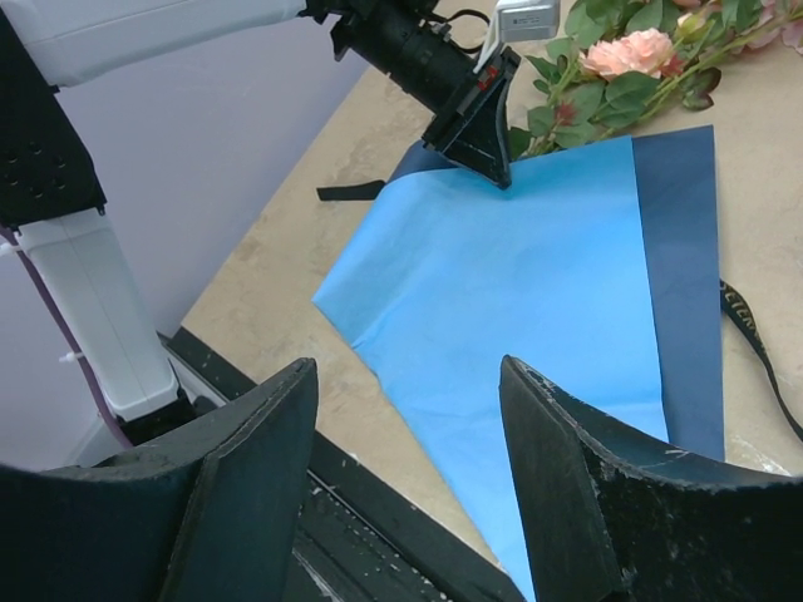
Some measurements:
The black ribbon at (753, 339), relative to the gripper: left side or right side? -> right
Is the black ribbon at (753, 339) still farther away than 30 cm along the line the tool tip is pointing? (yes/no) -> no
